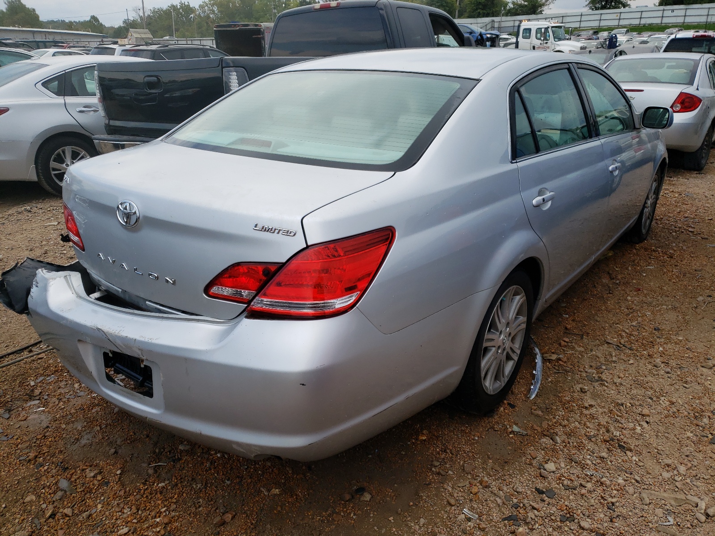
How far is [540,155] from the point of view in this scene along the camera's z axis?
8.84 ft

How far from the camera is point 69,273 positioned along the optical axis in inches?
90.1

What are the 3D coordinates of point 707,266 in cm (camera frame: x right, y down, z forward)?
(275, -1, 454)

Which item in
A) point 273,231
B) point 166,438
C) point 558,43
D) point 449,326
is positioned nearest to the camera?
point 273,231

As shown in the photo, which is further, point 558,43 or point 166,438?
point 558,43

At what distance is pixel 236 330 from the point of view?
68.7 inches

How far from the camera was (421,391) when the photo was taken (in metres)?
2.07

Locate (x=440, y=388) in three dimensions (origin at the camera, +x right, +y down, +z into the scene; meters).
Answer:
(0.31, 0.45, 2.18)

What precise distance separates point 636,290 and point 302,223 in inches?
128

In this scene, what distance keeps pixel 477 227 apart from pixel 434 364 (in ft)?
1.76

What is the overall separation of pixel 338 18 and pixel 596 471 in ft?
16.0

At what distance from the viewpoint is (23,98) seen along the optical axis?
20.3 ft

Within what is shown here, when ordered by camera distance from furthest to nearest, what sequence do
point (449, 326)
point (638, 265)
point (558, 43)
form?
point (558, 43) → point (638, 265) → point (449, 326)

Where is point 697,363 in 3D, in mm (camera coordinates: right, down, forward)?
(1848, 521, 3141)

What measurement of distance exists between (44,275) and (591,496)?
2295 mm

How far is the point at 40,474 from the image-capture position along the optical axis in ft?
7.56

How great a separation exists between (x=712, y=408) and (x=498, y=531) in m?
1.40

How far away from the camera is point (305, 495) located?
2215 mm

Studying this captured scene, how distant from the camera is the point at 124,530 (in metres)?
2.04

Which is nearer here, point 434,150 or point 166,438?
point 434,150

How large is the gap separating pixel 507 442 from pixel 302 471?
896 mm

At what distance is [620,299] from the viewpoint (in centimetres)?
397

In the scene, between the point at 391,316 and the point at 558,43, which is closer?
the point at 391,316
